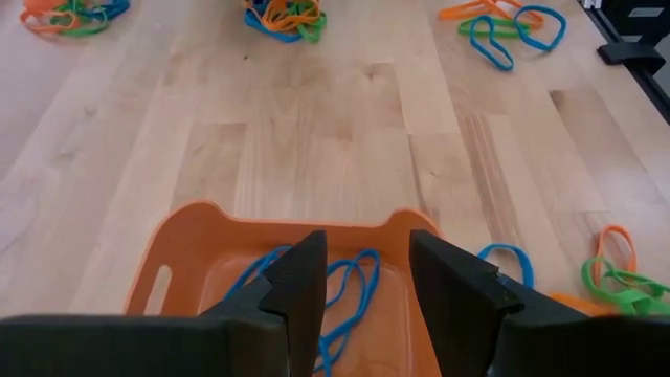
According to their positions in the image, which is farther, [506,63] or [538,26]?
[538,26]

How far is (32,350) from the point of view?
1.39 inches

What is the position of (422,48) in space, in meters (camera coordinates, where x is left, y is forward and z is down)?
(-0.089, 0.354, -0.150)

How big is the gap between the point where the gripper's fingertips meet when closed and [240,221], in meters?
0.116

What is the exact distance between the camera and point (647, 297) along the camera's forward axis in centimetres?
20.3

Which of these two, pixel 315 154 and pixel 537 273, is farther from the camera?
pixel 315 154

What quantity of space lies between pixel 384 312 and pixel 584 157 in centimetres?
21.3

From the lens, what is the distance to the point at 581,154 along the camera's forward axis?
27.7 cm

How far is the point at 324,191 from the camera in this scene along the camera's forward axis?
26.1 cm

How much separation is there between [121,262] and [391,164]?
0.208 metres

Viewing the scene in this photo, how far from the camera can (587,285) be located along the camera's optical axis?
21.6 cm

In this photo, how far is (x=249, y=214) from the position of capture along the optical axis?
0.822ft

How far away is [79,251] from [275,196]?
0.465 ft

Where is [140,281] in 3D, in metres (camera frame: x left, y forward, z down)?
(0.097, 0.166, 0.044)

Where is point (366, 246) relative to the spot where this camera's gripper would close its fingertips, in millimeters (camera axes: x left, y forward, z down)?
(-8, 107, 16)

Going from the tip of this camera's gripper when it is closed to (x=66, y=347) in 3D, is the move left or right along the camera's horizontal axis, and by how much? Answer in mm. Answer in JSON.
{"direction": "left", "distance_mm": 39}

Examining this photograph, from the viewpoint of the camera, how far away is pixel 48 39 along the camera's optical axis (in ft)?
1.212

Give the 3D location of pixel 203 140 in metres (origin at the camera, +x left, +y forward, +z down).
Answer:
(0.115, 0.289, -0.043)

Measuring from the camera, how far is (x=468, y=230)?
24.1 centimetres

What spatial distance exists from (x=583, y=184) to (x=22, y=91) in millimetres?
508

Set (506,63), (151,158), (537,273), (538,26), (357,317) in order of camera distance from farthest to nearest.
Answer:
(538,26), (506,63), (151,158), (537,273), (357,317)

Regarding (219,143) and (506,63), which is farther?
(506,63)

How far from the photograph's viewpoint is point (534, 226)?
24.3 cm

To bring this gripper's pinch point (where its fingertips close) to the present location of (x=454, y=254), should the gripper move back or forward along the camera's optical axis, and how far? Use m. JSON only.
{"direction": "back", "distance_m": 0.025}

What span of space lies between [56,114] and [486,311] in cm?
38.7

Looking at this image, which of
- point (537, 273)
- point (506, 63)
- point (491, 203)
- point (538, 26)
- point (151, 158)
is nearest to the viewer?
point (537, 273)

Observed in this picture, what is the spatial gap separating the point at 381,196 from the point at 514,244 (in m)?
0.099
